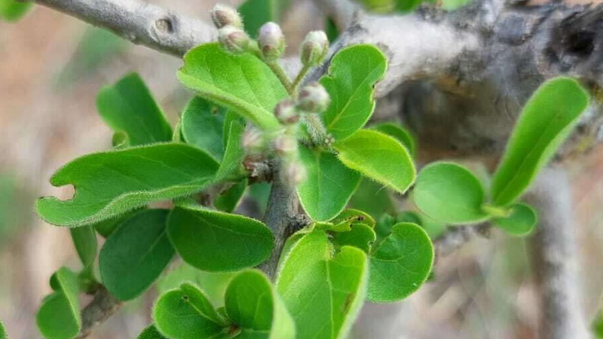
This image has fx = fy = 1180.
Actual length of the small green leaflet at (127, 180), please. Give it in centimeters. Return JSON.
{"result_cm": 3.0}
